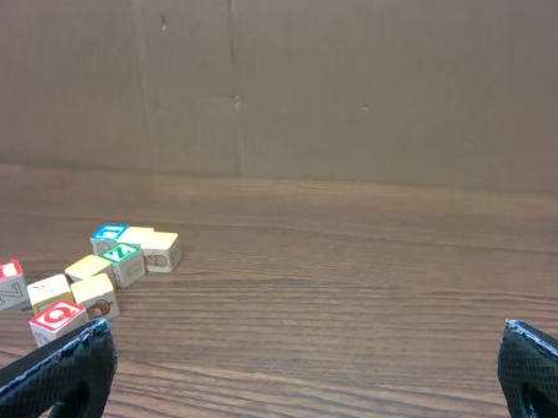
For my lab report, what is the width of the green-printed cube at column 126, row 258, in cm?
about 3.0 centimeters

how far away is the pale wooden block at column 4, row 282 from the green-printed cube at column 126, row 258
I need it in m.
about 0.104 meters

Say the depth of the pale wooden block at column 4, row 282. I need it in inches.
about 14.0 inches

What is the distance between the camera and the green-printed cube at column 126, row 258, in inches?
about 15.4 inches

